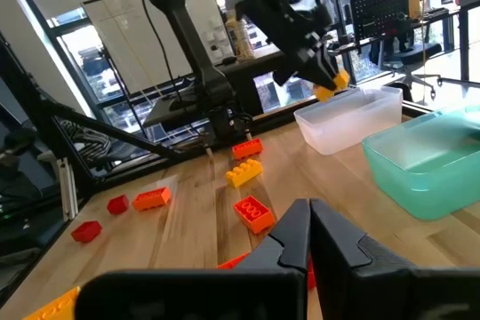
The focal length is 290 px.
Input: What lateral offset do the fingertips have to make up to be aligned with the yellow block at (248, 169)?
Output: 0.076 meters to the left
Input: How far forward must the end effector still travel before its fingertips draw even with the yellow block at (248, 169)?
Output: 0.399 meters
Input: How much left-right adjustment before the fingers are lined up with the teal bin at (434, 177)?
Output: 0.138 meters to the right
Input: Would the teal bin remain out ahead of the end effector after it moves 0.075 meters forward? (Y/N)
Output: Y
